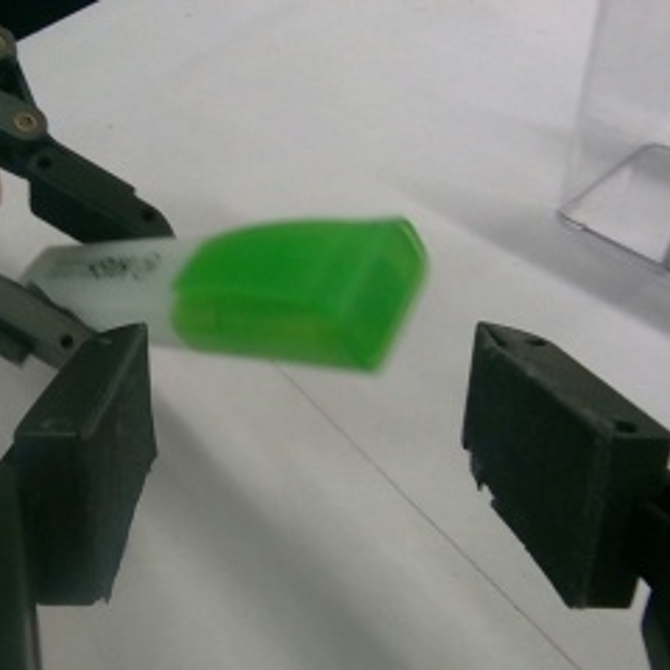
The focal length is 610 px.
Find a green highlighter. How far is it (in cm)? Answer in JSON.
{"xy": [288, 288], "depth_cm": 10.1}
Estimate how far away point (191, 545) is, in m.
0.178
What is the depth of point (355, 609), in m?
0.157
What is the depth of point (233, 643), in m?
0.158
